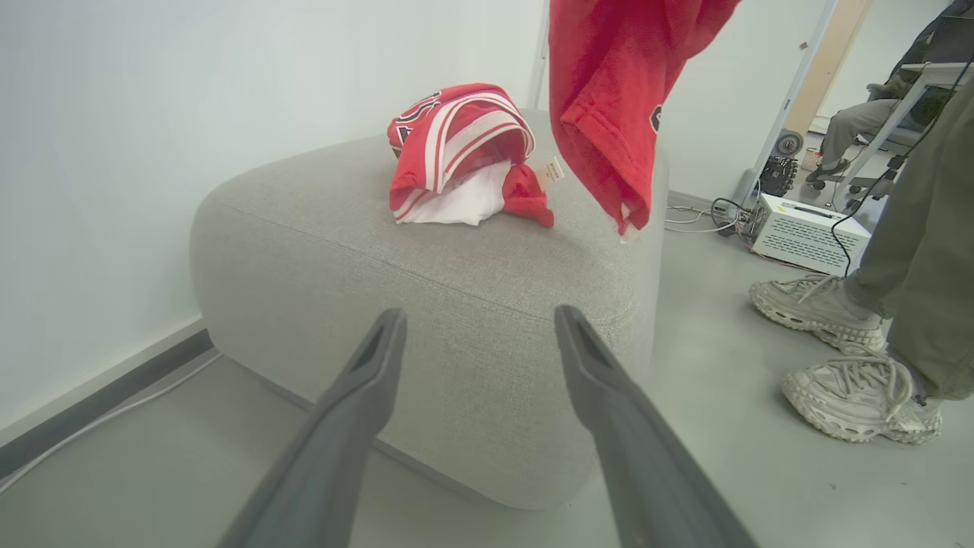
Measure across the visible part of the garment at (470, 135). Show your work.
Actual span ≈ 13.8 cm
Opposite edges: (470, 84), (470, 223)
Apparent span = 223 − 84 = 139 px
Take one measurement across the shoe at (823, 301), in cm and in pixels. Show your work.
Actual span ≈ 13.7 cm
Opposite edges: (811, 331), (835, 275)
Apparent span = √((835 − 811)² + (331 − 275)²) = 61 px
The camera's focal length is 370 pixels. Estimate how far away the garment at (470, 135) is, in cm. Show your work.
Depth = focal length × actual span ÷ apparent span = 370 × 13.8 ÷ 139 = 36.7 cm
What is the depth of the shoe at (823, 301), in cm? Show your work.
Depth = focal length × actual span ÷ apparent span = 370 × 13.7 ÷ 61 = 83.1 cm
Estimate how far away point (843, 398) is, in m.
0.603
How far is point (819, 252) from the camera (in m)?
1.071
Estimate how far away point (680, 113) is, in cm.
126.2
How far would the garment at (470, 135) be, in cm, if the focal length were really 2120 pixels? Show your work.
Depth = focal length × actual span ÷ apparent span = 2120 × 13.8 ÷ 139 = 210.5 cm
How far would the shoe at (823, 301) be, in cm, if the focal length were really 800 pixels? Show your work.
Depth = focal length × actual span ÷ apparent span = 800 × 13.7 ÷ 61 = 179.7 cm
